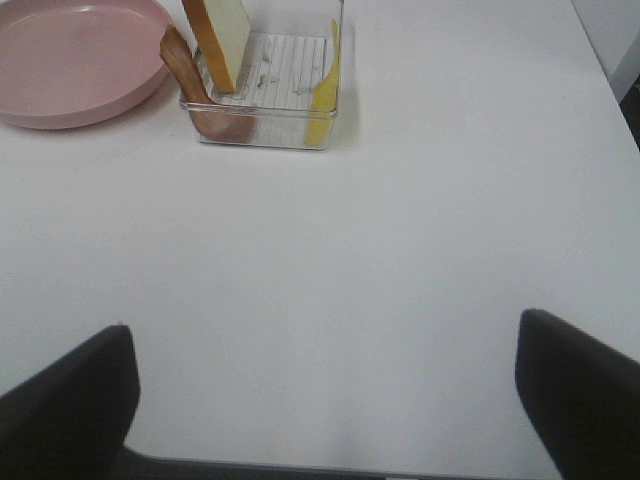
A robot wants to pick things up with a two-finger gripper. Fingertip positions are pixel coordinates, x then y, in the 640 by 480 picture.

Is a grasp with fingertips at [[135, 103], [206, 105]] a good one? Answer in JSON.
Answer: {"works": false, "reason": "misses"}

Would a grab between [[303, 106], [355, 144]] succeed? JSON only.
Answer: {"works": true}

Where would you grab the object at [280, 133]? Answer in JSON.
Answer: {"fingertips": [[142, 68], [232, 73]]}

